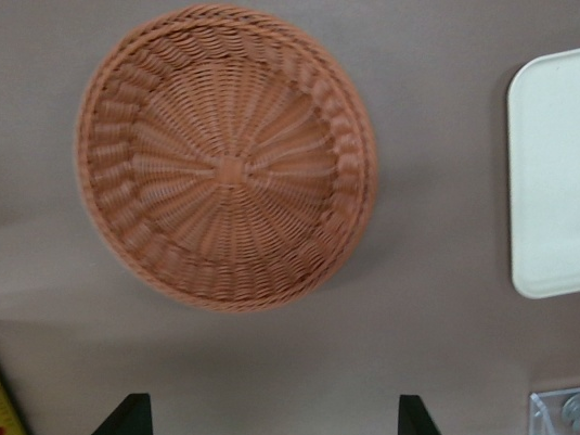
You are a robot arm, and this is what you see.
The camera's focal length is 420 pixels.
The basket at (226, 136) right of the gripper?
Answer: no
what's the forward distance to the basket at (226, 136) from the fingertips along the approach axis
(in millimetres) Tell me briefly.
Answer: 303 mm from the fingertips.
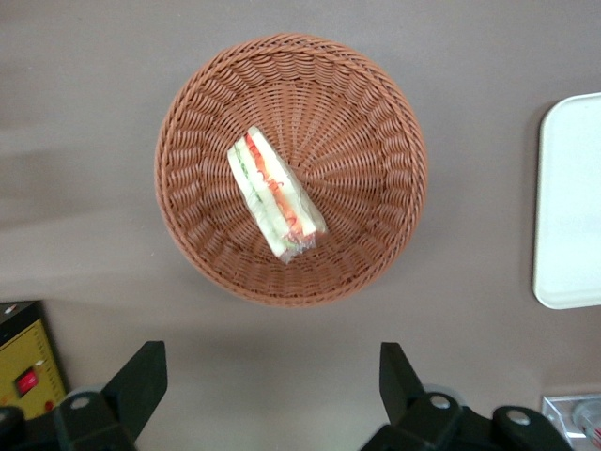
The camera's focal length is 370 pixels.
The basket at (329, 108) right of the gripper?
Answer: yes
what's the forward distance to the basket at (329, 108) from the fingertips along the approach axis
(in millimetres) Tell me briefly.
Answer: 274 mm from the fingertips.
